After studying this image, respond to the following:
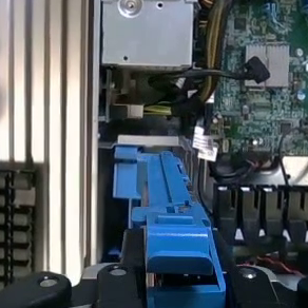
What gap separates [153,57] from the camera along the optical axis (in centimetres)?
28.5

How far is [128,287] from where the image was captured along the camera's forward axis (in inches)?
4.03

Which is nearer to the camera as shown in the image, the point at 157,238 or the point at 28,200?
the point at 157,238

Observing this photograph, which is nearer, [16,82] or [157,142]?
[157,142]

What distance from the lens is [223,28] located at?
34.5 cm

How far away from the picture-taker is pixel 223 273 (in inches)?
4.61

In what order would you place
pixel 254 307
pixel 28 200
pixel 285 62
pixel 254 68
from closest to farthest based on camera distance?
1. pixel 254 307
2. pixel 254 68
3. pixel 285 62
4. pixel 28 200

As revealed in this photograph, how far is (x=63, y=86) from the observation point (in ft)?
1.489

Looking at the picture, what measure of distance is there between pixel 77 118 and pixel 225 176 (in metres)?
0.172

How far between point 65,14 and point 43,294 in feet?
1.298

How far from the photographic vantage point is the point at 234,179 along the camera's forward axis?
17.29 inches

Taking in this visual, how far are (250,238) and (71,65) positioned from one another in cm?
25.7

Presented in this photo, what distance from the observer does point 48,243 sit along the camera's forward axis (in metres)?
0.475

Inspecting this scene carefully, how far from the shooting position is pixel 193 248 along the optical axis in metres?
0.118

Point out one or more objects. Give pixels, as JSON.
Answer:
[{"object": "blue plastic holder", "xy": [155, 175]}]

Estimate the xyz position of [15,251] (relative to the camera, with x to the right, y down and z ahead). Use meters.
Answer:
(-0.149, 0.104, 0.447)

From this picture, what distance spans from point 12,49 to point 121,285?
1.334ft

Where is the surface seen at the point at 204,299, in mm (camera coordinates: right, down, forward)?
(13, 38, 111)
